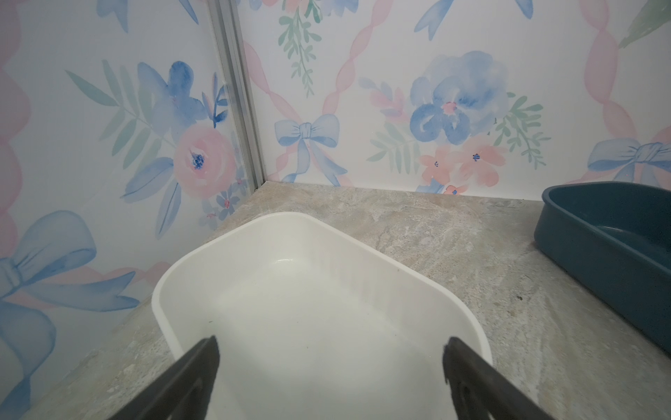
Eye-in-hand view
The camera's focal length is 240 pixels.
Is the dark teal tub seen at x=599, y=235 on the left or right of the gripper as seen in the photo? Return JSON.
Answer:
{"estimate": "right"}
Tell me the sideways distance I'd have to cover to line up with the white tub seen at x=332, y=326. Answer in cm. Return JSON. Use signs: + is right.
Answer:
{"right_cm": 0.4}
